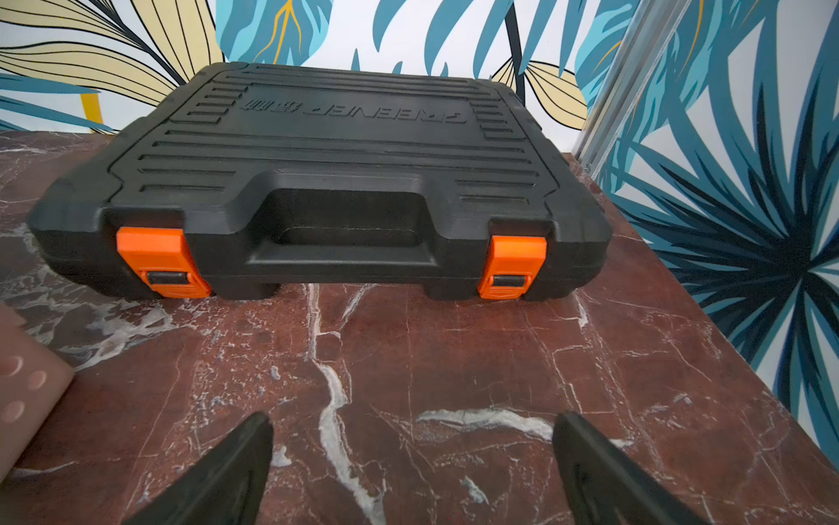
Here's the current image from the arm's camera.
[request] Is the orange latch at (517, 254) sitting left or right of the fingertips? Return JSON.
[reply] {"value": "right"}
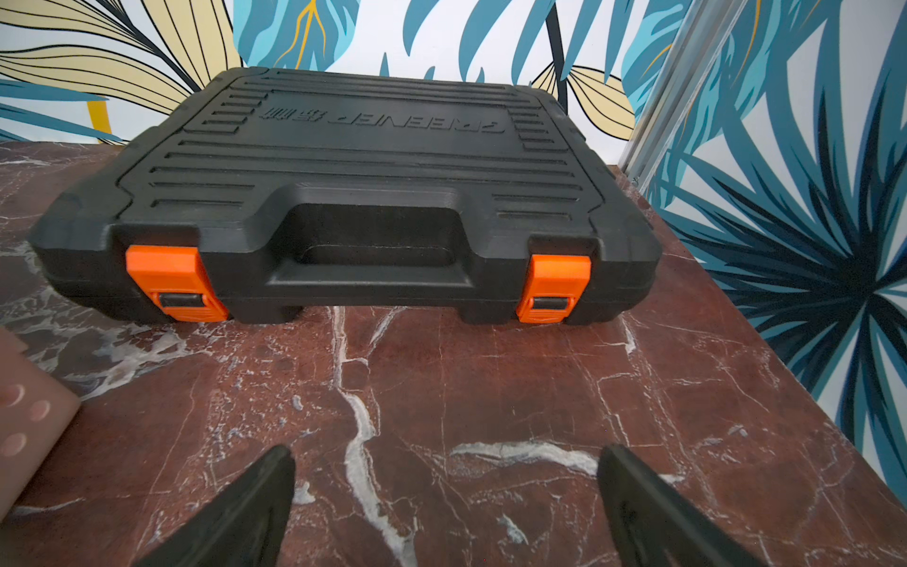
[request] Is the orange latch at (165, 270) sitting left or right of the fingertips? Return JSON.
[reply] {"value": "left"}
